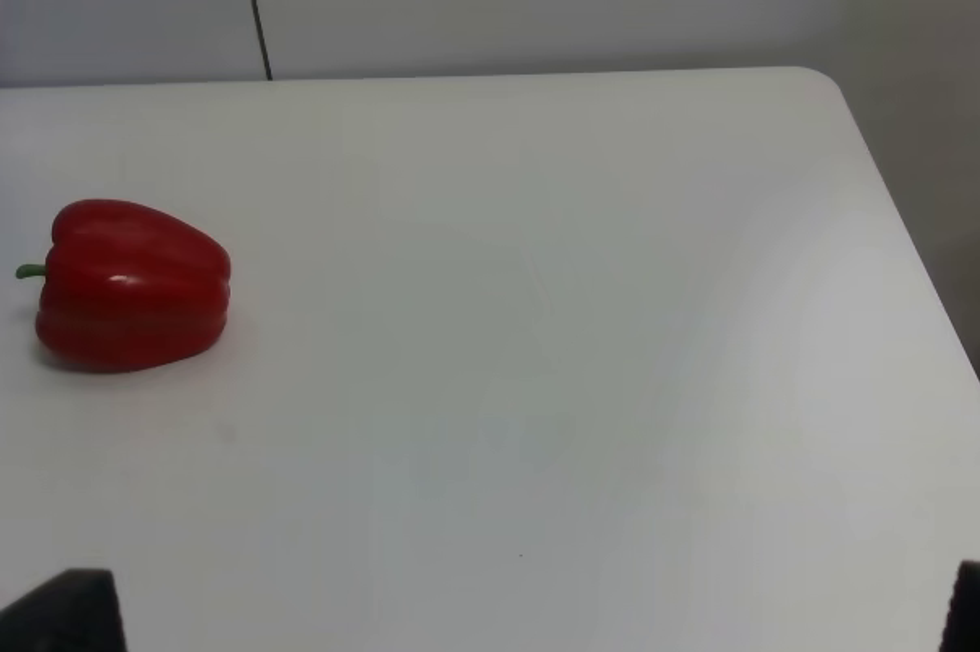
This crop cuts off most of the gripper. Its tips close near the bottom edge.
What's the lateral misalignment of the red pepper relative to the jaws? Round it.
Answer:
18 centimetres to the left.
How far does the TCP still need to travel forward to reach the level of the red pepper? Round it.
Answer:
34 centimetres.
